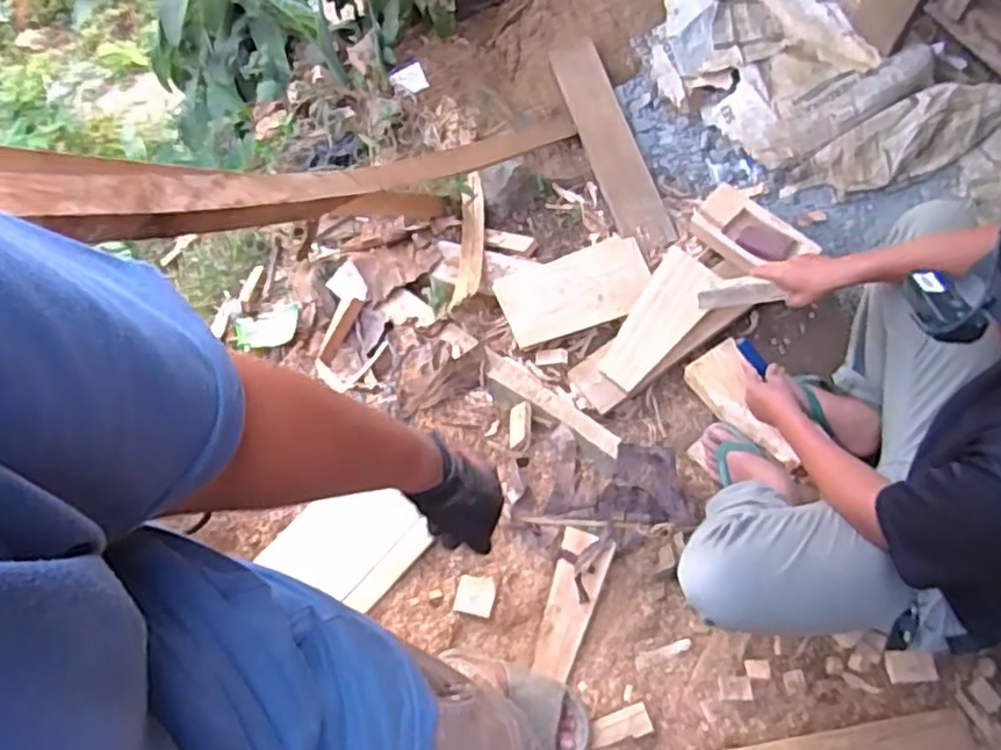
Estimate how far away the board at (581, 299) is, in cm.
159.4
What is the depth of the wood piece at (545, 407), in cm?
150.2
